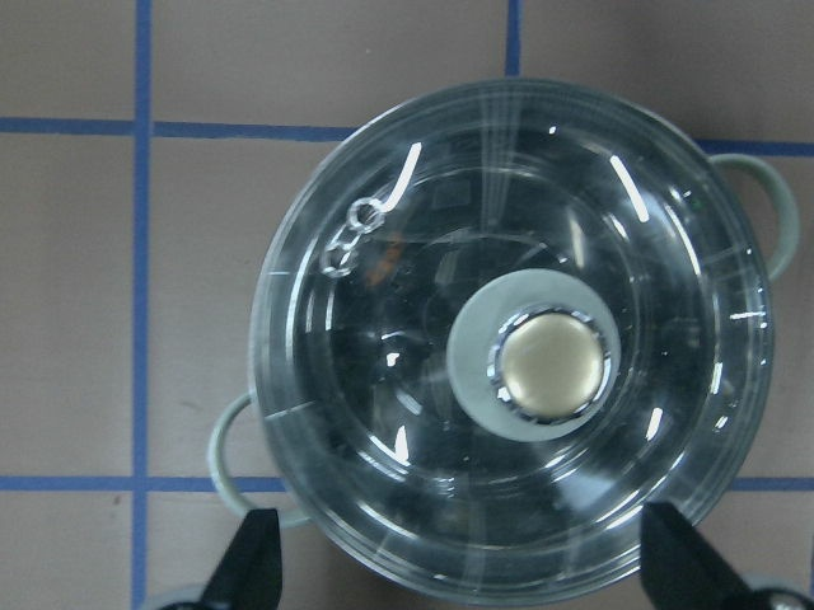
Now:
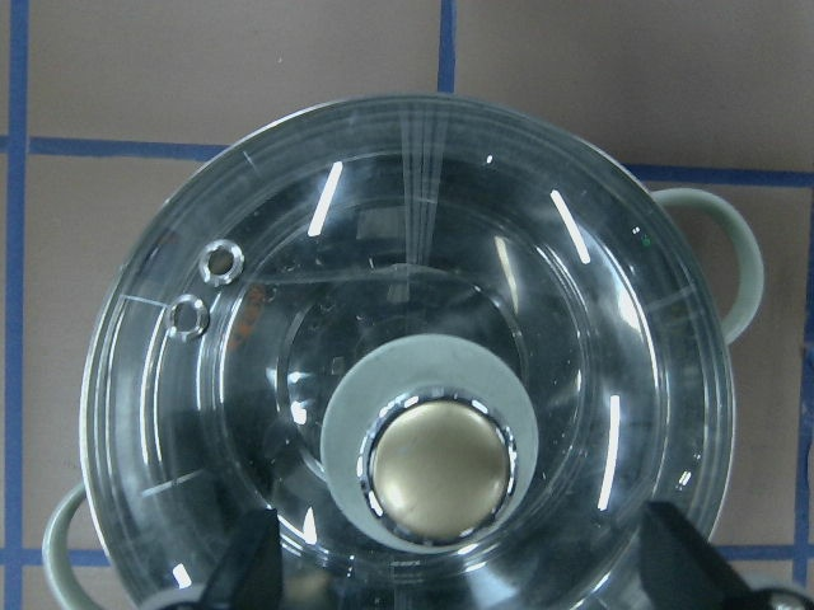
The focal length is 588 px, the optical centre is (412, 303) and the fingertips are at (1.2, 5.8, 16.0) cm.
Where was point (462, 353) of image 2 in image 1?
[560, 282]
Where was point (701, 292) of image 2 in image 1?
[752, 250]
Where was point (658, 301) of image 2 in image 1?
[713, 258]
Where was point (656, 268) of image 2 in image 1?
[713, 228]
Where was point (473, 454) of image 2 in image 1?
[577, 351]
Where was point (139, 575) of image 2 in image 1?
[293, 465]
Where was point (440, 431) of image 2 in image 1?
[550, 336]
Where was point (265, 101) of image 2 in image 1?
[355, 86]
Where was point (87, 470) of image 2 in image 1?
[254, 379]
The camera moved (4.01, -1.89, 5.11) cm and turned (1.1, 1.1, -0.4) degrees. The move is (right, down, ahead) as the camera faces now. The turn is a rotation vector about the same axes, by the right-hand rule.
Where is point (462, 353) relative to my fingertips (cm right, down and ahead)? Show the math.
Same point in image 1: (560, 282)
Lens distortion: small
Without the rotation = (560, 282) rotated by (-1.1, -1.1, 0.4) degrees = (548, 294)
Disparity in x = 548 - 462 = 86 px
Pixels from centre = 548 - 412 = 136 px
Depth = (focal length × move right - pixels from centre × move ahead) / disparity = (588 × 4.01 - 136 × 5.11) / 86 = (2357.88 - 694.96) / 86 = 1662.92 / 86 = 19.3 cm
Right of the camera = (x - centre x) × depth / focal length = (462 - 412) × 19.3 / 588 = 1.6 cm
Down from the camera = (y - centre y) × depth / focal length = (353 - 303) × 19.3 / 588 = 1.6 cm
From the fingertips = (right, down, depth) - fingertips = (1.6, 1.6, 19.3) - (1.2, 5.8, 16.0) = (0.4, -4.2, 3.3) cm
Would the fingertips close on that exact spot? no
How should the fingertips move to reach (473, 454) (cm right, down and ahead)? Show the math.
Same point in image 1: (577, 351)
Lens distortion: small
Without the rotation = (577, 351) rotated by (-1.1, -1.1, 0.4) degrees = (565, 363)
Disparity in x = 565 - 473 = 92 px
Pixels from centre = 565 - 412 = 153 px
Depth = (focal length × move right - pixels from centre × move ahead) / disparity = (588 × 4.01 - 153 × 5.11) / 92 = (2357.88 - 781.83) / 92 = 1576.05 / 92 = 17.1 cm
Right of the camera = (x - centre x) × depth / focal length = (473 - 412) × 17.1 / 588 = 1.8 cm
Down from the camera = (y - centre y) × depth / focal length = (454 - 303) × 17.1 / 588 = 4.4 cm
From the fingertips = (right, down, depth) - fingertips = (1.8, 4.4, 17.1) - (1.2, 5.8, 16.0) = (0.6, -1.4, 1.1) cm
Would the fingertips close on that exact spot? maybe
